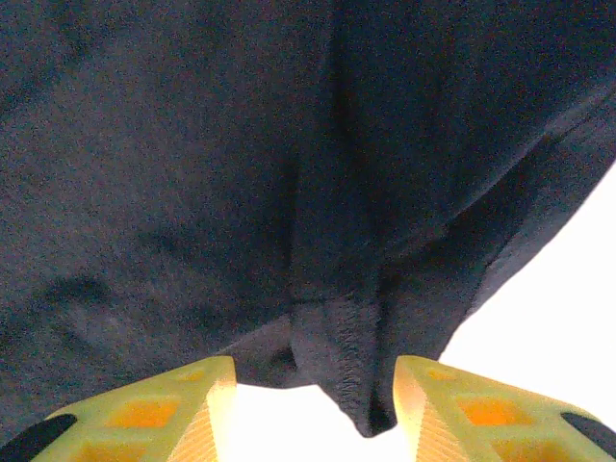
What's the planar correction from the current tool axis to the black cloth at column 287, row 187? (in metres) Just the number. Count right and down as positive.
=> [-0.008, -0.034]
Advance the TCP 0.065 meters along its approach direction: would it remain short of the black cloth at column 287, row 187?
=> no
